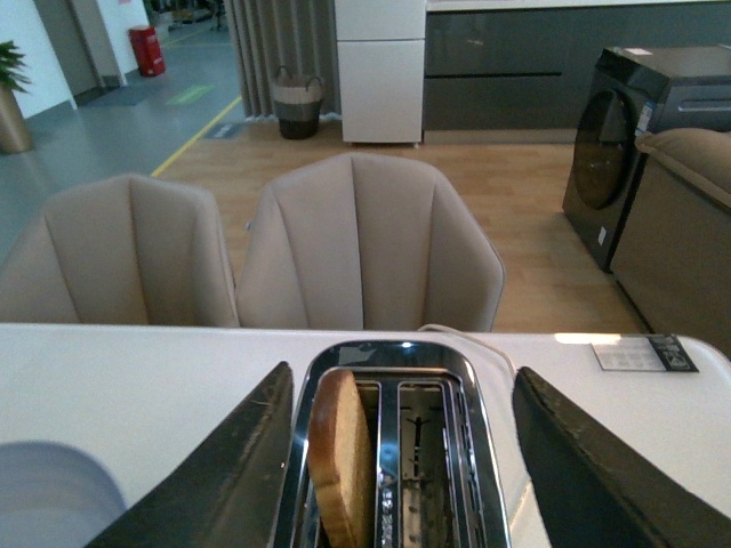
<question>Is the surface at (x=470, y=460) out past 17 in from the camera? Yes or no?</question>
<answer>no</answer>
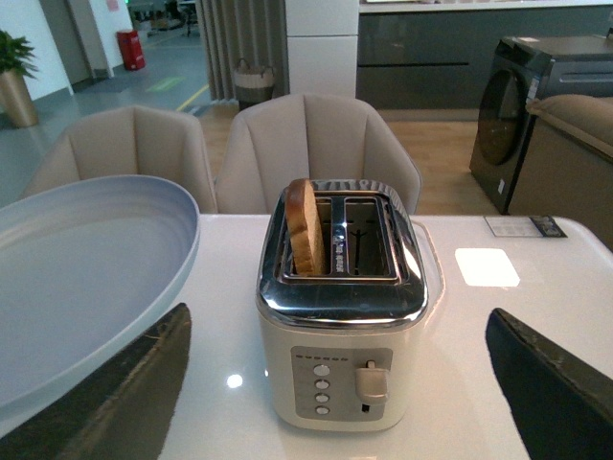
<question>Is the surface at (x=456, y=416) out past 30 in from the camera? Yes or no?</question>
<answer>no</answer>
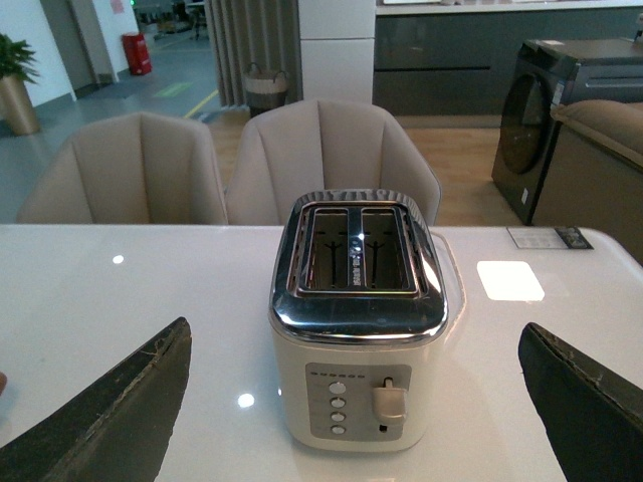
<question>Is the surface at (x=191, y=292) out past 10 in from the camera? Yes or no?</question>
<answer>yes</answer>
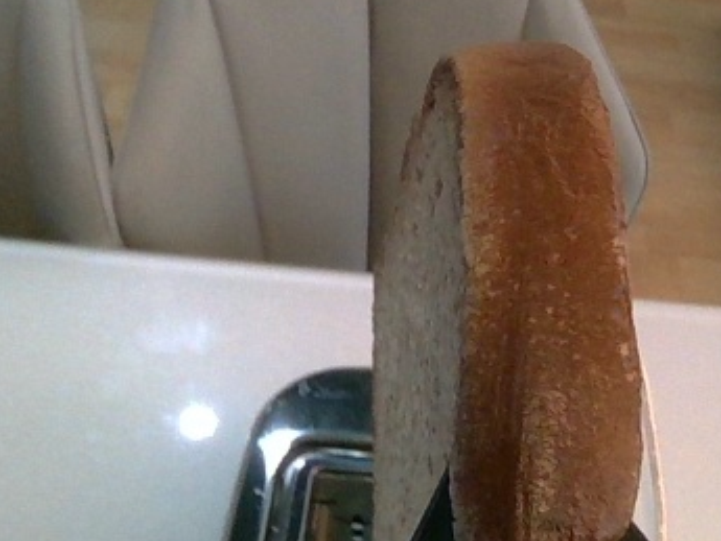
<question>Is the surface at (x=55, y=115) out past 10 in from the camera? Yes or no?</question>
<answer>yes</answer>
